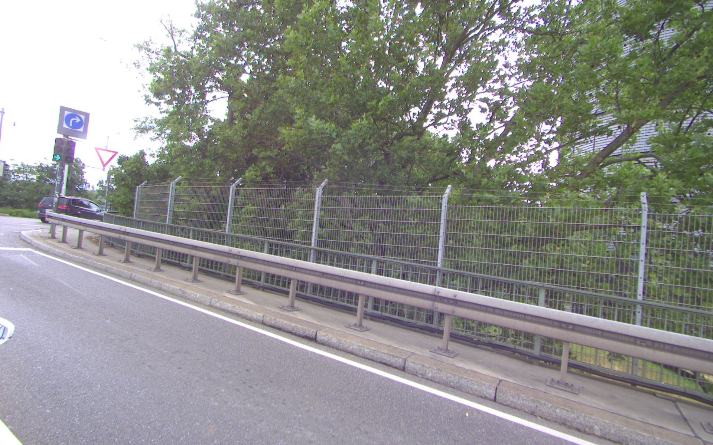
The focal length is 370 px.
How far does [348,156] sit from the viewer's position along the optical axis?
7.58 metres

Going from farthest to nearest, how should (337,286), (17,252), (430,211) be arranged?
(17,252)
(430,211)
(337,286)

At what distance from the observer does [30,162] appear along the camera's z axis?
4712 centimetres

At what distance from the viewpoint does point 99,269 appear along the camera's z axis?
8.19 m

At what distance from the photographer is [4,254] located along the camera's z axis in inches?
342

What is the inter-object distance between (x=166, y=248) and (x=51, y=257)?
374 cm

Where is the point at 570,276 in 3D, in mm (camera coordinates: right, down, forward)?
(3296, 655, 5687)

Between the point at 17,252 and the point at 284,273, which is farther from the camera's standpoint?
the point at 17,252

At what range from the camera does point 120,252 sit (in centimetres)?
1076

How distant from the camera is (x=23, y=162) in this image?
46466mm

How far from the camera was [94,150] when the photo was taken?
14.4 m

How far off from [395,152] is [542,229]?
3385 millimetres

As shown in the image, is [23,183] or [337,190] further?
[23,183]

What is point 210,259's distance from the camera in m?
7.08

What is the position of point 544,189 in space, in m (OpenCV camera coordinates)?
(3.24, -0.72, 6.37)

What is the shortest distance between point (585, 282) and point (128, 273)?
27.6 ft

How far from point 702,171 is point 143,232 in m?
12.5

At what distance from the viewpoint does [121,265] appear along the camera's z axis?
833cm

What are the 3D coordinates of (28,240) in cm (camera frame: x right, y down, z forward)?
(-1014, 24, 1128)

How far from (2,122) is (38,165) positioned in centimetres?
3113

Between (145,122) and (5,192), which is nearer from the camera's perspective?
(145,122)

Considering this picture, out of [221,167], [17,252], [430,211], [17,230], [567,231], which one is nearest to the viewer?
[567,231]

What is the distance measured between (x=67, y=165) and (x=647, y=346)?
51.3 metres
